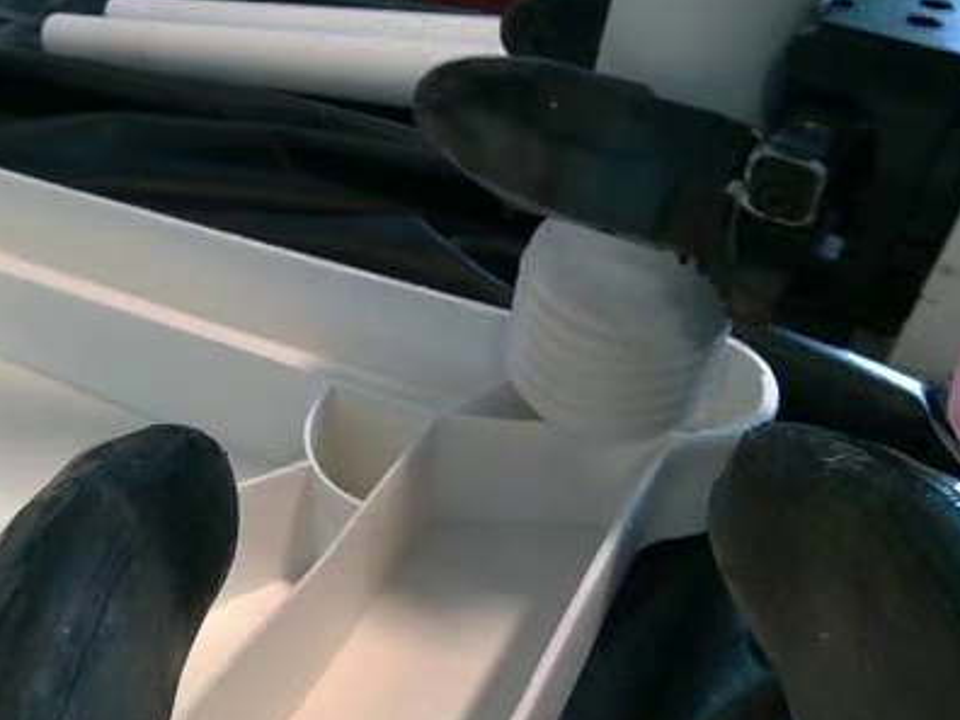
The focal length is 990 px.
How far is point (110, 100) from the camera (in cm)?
42.1
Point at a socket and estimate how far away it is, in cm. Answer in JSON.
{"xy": [641, 393], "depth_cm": 20.7}
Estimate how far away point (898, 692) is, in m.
0.072
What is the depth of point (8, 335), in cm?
29.3
